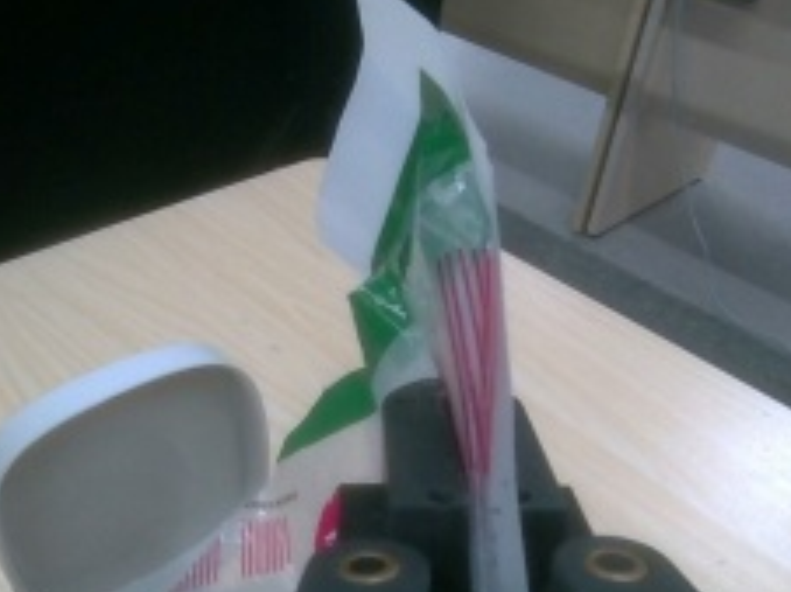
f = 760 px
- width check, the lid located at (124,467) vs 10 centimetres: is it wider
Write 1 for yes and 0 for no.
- 0
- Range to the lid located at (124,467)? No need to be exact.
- 19 centimetres, roughly.
